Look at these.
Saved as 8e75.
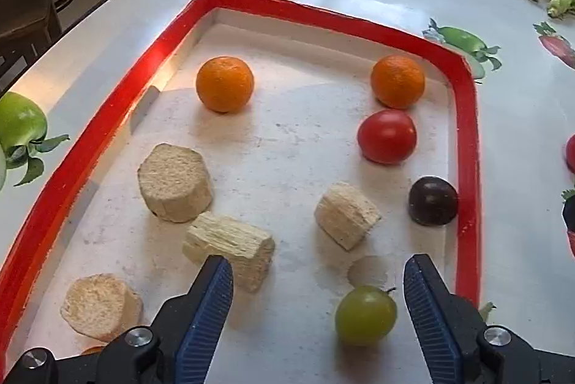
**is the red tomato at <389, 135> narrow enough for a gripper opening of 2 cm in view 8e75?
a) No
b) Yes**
a

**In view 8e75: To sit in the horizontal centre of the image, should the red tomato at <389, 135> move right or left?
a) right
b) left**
b

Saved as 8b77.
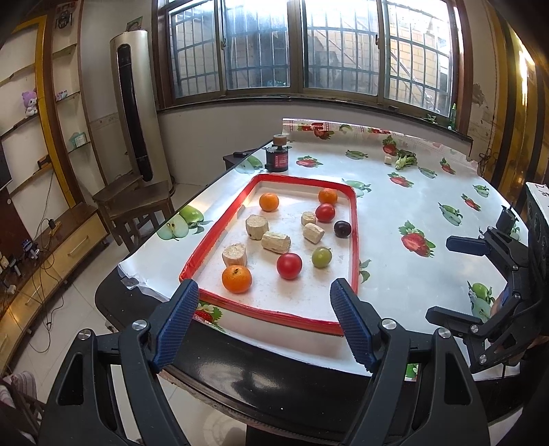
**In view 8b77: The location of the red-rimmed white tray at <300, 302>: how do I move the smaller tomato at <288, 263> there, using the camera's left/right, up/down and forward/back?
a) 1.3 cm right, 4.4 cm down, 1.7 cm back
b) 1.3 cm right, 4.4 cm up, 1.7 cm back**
a

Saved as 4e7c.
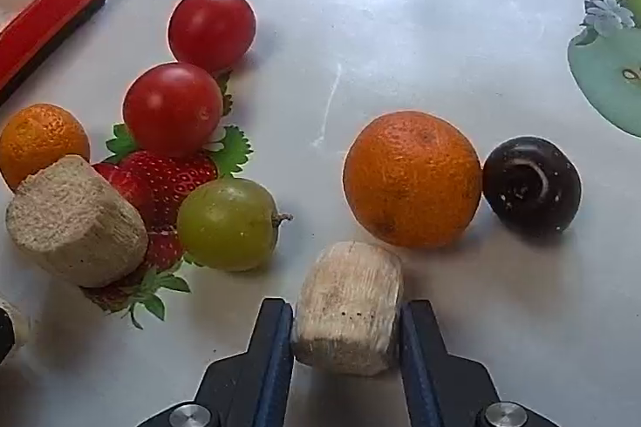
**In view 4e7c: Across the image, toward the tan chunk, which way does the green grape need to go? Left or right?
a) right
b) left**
b

